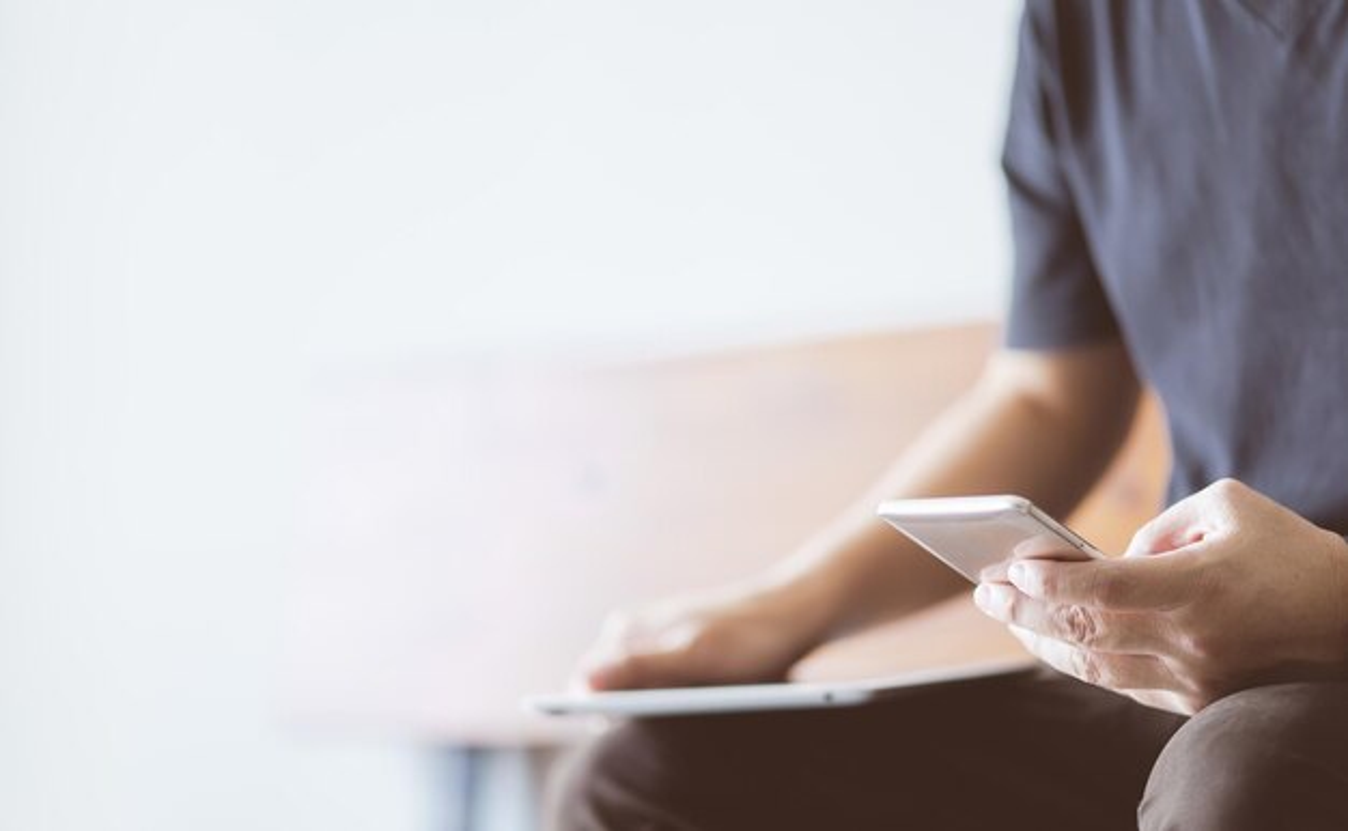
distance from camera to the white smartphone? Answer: 88.2 cm
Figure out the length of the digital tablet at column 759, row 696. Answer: 23.4 cm
